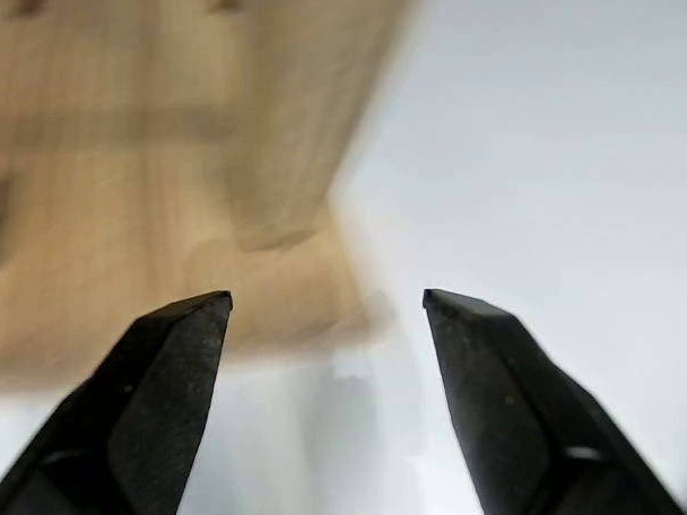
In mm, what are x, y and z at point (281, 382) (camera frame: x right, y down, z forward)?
(-21, 43, 114)

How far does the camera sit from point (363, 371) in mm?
118

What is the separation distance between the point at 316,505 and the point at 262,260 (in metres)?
0.084

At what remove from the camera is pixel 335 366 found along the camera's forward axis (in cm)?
11.8

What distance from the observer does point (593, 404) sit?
5.5cm

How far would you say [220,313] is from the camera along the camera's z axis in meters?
0.092

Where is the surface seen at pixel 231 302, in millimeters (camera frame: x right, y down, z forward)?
(-33, 13, 99)

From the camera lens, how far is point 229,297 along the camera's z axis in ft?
0.320

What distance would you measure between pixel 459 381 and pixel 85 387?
2.87 inches

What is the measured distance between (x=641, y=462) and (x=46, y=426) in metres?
0.094

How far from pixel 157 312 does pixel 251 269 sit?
0.185 ft

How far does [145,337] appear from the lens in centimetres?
6.5

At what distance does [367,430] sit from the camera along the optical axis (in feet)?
0.364

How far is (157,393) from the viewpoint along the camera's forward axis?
6.1 cm

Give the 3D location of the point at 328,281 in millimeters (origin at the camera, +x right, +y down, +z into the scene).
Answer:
(-6, 9, 130)

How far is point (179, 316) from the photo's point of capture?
7.2cm
